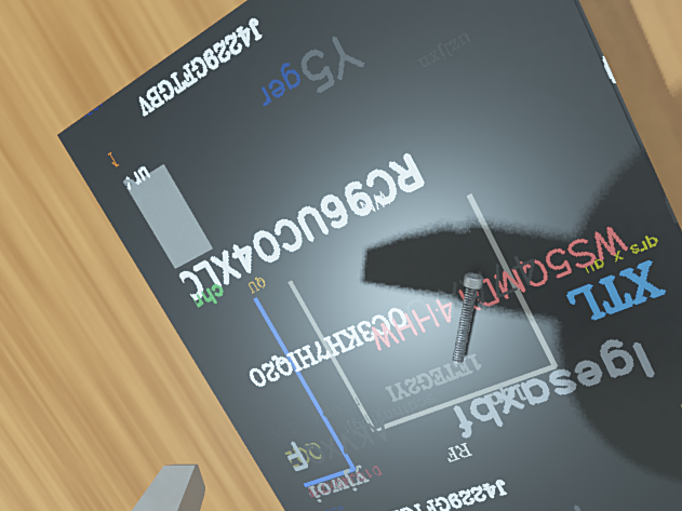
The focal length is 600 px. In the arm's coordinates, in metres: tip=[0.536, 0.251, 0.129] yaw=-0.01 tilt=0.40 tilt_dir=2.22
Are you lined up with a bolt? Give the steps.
Bolt: at (466, 314)
Going straight down, the gripper lands at: (505, 359)
Offset right in the picture: about -0.010 m
Offset up in the picture: about 0.013 m
Picture right, in the arm's axes = (cos(yaw), sin(yaw)) = (cos(-0.01), sin(-0.01)) = (1.000, -0.010)
Picture up, in the arm's axes = (-sin(yaw), cos(yaw)) = (0.010, 1.000)
Move = offset right * picture right + offset up * picture up = -0.010 * (1.000, -0.010) + 0.013 * (0.010, 1.000) = (-0.010, 0.013) m
Goal = tip + move = (0.536, 0.251) + (-0.010, 0.013) = (0.526, 0.264) m
Length of the move = sqrt((-0.010)^2 + 0.013^2) = 0.016 m
Lined up (within 0.02 m)? 0.016 < 0.02, so yes
